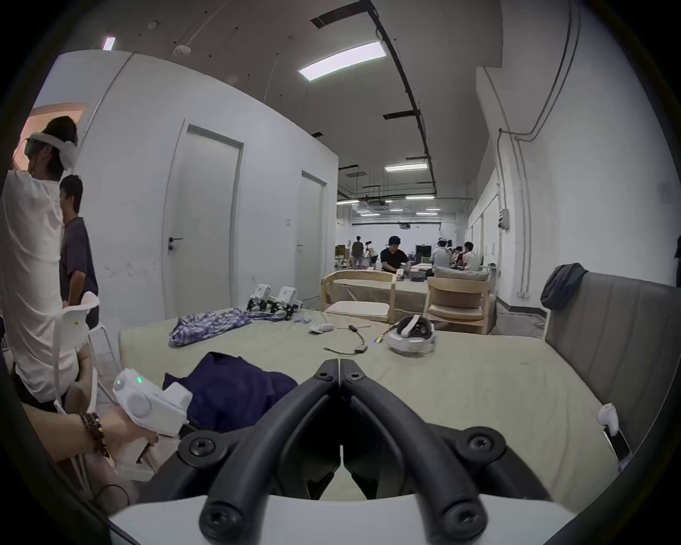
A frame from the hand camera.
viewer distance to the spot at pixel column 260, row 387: 40 centimeters.
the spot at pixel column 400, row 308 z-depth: 205 centimeters.
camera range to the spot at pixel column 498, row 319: 241 centimeters.
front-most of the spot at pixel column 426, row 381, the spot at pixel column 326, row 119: The spot at pixel column 426, row 381.
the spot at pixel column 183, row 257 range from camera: 164 centimeters.
